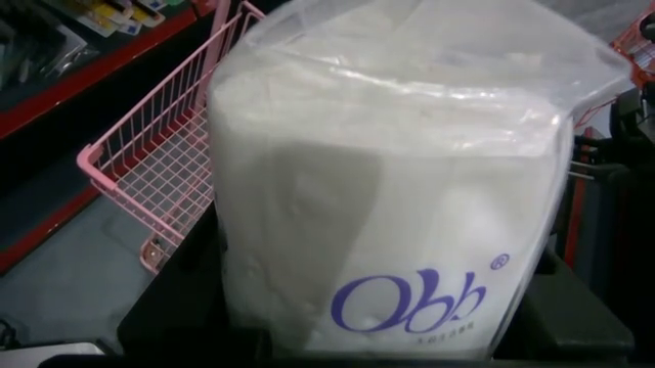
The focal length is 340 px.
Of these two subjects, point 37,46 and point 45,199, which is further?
point 45,199

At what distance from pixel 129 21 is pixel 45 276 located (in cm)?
79.7

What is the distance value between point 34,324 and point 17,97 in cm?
68.1

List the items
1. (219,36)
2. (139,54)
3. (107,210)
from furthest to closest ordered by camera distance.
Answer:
(107,210) → (139,54) → (219,36)

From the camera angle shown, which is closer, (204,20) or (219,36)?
(219,36)

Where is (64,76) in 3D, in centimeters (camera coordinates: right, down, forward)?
(-59.8, -25.0, 76.6)

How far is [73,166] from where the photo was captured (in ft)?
3.424

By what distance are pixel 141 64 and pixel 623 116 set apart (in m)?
1.532

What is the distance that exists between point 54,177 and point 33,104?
0.379 meters

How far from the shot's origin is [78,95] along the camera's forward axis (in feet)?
2.651

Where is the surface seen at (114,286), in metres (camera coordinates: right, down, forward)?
(-0.680, 0.332, 1.075)

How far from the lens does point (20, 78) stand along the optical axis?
0.710 meters

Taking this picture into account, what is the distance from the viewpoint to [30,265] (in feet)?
3.295

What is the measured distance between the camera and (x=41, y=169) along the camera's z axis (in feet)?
3.335

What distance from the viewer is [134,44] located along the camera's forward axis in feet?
2.847

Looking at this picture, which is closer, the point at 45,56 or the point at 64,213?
the point at 45,56

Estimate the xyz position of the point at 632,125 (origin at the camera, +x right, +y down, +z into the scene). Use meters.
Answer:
(1.019, -0.196, 1.091)

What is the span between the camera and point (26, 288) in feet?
3.241

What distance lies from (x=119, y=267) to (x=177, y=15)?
811 millimetres

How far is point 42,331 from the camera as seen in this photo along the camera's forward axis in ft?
3.208

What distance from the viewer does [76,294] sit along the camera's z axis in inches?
40.58

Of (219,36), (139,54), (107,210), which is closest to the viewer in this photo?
(219,36)
